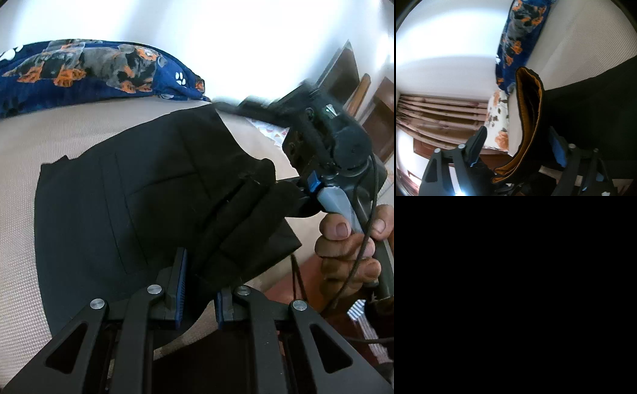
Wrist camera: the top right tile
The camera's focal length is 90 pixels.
Let me know the depth of the surface at column 495, row 106. [centimeters] Leave out the unit.
Answer:
89.4
how far between the surface at column 526, row 60 and the surface at column 463, row 76
[centimeters] Leave out the unit.
Answer:
67.6
Is the gap between the camera and the surface at column 471, row 106 smaller than 70 centimeters?
Answer:
No
farther from camera: the surface at column 593, row 86 or the surface at column 496, row 152?
Answer:
surface at column 496, row 152
